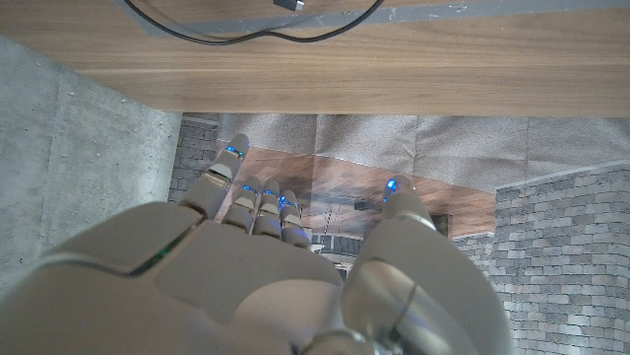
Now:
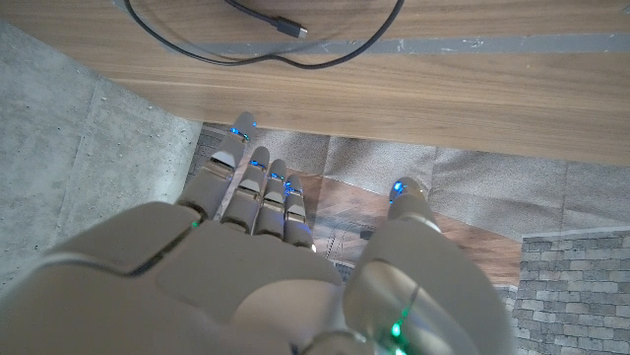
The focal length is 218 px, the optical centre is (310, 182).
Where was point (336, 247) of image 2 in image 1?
[333, 220]
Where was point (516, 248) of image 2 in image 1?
[491, 199]
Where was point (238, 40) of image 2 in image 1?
[230, 17]
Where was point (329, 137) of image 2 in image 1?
[316, 116]
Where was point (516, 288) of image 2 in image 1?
[493, 234]
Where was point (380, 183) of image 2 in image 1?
[369, 156]
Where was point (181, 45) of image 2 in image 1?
[165, 26]
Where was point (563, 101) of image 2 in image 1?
[529, 59]
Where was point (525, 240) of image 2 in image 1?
[498, 191]
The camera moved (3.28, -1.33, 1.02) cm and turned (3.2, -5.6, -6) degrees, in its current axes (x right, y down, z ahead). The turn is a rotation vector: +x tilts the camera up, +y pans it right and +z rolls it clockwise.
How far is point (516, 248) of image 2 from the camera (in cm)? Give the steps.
Match in image 1: (491, 199)
Lens distortion: small
With the camera's turn undone = (491, 199) rotated by (-3.2, 5.6, 6) degrees = (528, 236)
Shift in x = 528 − 516 = 12 px
Pixels from centre = 528 − 310 = 218 px
Depth = (focal length × move right − pixels from centre × move ahead) / shift = (218 × 3.28 − 218 × 1.02) / 12 = (715.04 − 222.36) / 12 = 492.68 / 12 = 41.1 cm
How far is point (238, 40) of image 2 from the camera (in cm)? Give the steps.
Match in image 1: (230, 17)
Lens distortion: small, but non-square pixels can throw off triangulation
Depth ≈ 23.8 cm
